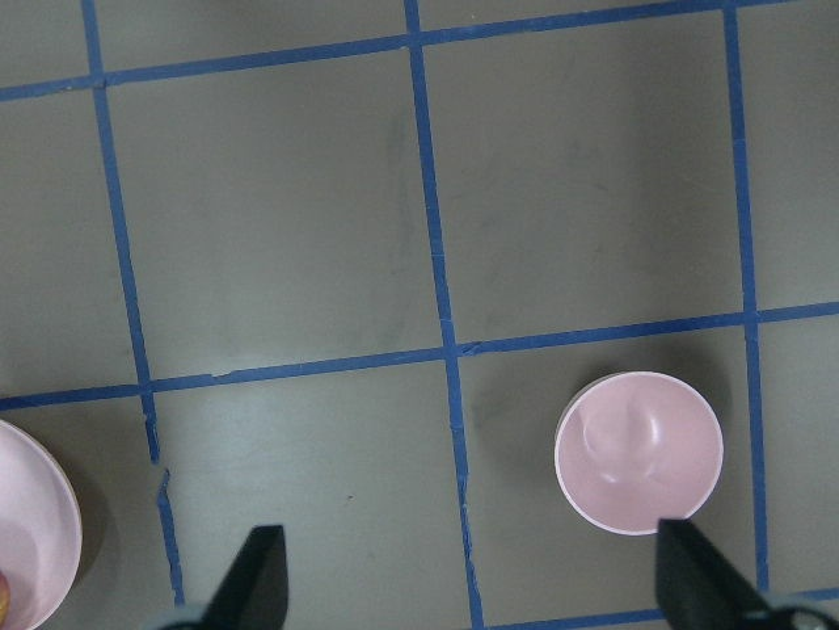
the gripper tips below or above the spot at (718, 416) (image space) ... below
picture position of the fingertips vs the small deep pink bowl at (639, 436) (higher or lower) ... lower
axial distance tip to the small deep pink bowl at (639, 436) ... 313 millimetres
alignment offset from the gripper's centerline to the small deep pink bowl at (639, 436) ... 155 millimetres right; 68 millimetres down
